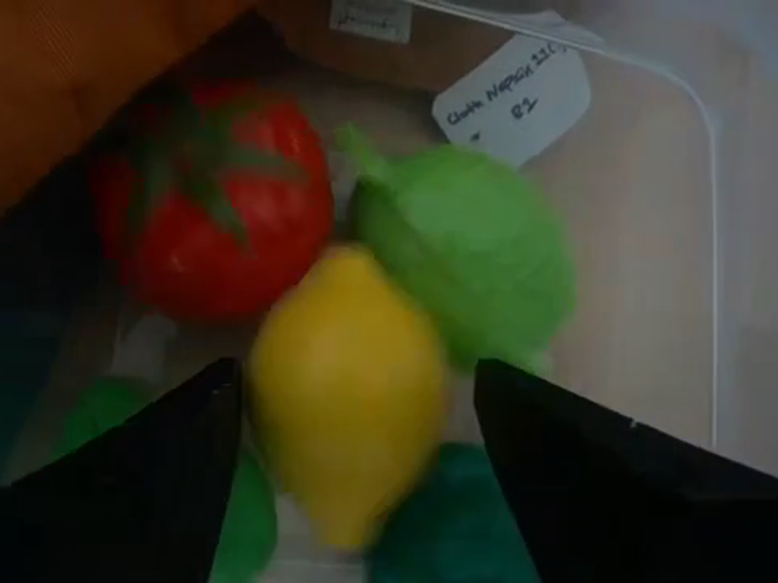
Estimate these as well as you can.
(1) Can you tell whether the yellow produce is broader than 2 centimetres?
Solution: yes
(2) Estimate the distance from the camera to the red tomato. Give it in centimetres. Just the number.
Solution: 10.9
